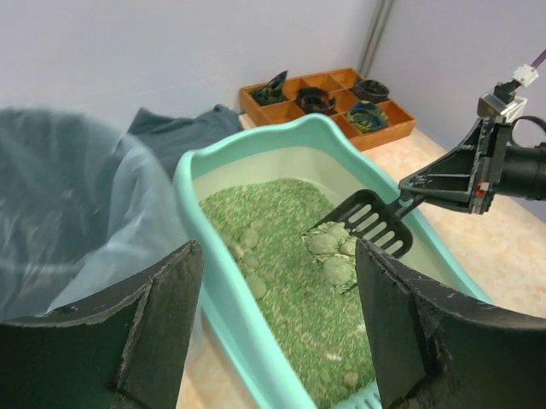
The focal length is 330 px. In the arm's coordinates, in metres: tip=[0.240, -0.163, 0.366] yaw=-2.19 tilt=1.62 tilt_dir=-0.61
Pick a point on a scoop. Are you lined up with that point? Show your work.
Scoop: pixel (373, 223)
Where the gripper would land if it went straight down: (251, 393)
Offset right in the picture ~ 0.140 m
Offset up in the picture ~ 0.184 m
Picture right, in the arm's axes = (cos(yaw), sin(yaw)) = (cos(-2.19), sin(-2.19)) = (-0.580, -0.814)
Picture up, in the arm's axes = (-sin(yaw), cos(yaw)) = (0.814, -0.580)
Move = offset right * picture right + offset up * picture up = 0.140 * (-0.580, -0.814) + 0.184 * (0.814, -0.580) = (0.069, -0.221) m
New position = tip + move = (0.240, -0.163) + (0.069, -0.221) = (0.309, -0.384) m
Length of the move = sqrt(0.069**2 + (-0.221)**2) = 0.232 m
Lined up (within 0.02 m)? 0.232 >= 0.02, so no
